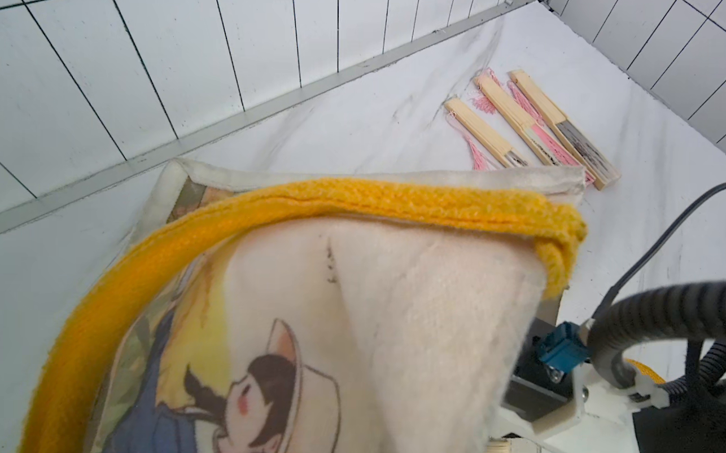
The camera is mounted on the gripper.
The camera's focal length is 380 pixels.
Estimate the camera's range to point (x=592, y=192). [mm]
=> Around 442 mm.
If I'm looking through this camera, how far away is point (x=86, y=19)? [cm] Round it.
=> Around 33 cm.
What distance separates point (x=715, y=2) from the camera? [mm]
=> Around 501 mm.
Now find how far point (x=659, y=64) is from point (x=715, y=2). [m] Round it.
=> Around 0.10 m.
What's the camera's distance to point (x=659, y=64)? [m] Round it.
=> Around 0.59 m.
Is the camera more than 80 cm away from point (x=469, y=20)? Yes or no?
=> No.
